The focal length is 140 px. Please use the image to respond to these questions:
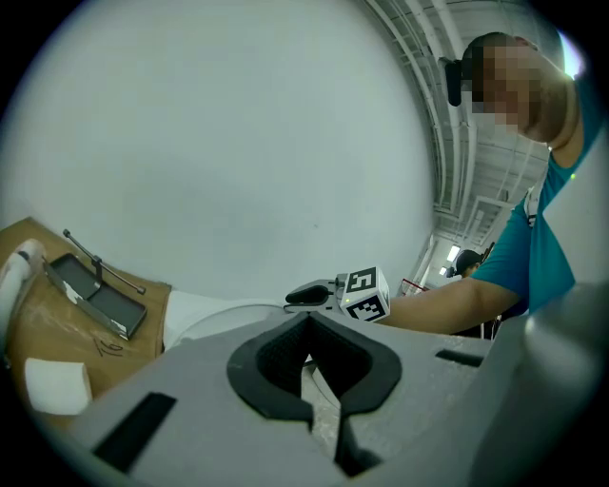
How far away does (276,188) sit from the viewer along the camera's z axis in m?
0.448

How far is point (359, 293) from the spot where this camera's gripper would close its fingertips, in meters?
0.128

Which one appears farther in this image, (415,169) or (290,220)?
(415,169)

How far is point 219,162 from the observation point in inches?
12.84

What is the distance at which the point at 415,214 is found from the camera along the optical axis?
4.532ft

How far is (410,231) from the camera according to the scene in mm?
1443

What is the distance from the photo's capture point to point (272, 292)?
22.60 inches

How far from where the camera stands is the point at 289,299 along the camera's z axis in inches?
12.10

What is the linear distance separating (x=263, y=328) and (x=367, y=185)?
0.815 metres

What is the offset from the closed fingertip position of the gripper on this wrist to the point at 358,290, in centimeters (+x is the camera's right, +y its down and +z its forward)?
(7.6, 2.5, 10.7)

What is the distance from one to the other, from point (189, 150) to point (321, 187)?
17.85 inches

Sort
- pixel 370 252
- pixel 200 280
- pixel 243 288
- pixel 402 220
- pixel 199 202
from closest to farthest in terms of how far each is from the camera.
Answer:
pixel 199 202, pixel 200 280, pixel 243 288, pixel 370 252, pixel 402 220

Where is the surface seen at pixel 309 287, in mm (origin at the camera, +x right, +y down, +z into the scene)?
(8, 102, 312)

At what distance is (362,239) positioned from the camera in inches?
33.17

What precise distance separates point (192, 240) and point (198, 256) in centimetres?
5.3

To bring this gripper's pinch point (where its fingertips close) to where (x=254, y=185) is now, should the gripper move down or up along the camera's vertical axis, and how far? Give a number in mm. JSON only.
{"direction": "up", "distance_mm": 224}

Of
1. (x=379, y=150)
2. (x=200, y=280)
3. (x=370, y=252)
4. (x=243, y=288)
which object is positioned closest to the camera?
(x=200, y=280)

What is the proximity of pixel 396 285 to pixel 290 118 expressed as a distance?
220.8 cm

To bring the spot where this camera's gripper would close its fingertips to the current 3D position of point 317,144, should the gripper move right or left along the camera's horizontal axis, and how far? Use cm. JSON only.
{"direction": "right", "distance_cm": 3.4}

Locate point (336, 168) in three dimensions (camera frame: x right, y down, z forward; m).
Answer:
(0.128, -0.310, 0.561)

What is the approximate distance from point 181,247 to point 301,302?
1.198 feet

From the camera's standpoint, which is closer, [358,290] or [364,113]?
[358,290]

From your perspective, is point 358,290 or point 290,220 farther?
point 290,220

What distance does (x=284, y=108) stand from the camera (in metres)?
0.361

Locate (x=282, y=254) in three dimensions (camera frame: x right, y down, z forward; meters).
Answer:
(-0.092, 0.048, 0.544)

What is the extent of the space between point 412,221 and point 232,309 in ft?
5.848

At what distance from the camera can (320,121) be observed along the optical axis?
1.459 ft
